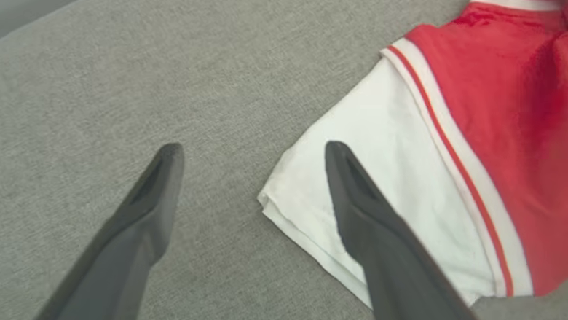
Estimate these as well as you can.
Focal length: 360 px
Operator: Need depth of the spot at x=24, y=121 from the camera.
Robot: 19.5 cm
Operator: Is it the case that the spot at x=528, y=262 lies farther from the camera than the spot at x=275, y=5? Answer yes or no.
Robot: no
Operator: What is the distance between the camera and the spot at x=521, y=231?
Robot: 19.0 cm
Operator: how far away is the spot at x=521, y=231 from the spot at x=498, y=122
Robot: 5.7 cm
